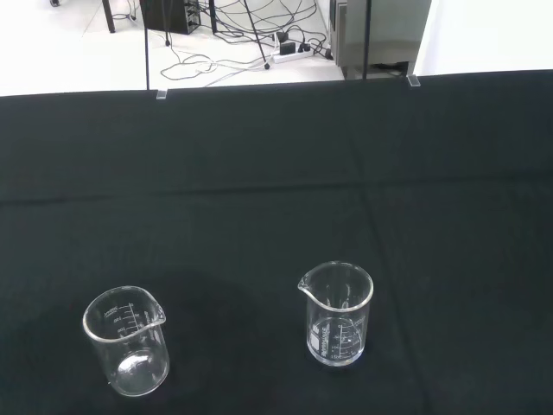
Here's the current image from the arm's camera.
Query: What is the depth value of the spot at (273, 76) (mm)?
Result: about 2594 mm
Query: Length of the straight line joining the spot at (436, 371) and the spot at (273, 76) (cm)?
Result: about 220.1 cm
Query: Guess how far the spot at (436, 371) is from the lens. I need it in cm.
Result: about 56.0 cm
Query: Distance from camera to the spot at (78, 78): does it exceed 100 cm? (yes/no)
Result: yes
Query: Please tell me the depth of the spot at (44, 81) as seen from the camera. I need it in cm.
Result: about 257.1 cm
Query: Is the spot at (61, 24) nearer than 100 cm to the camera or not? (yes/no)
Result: no
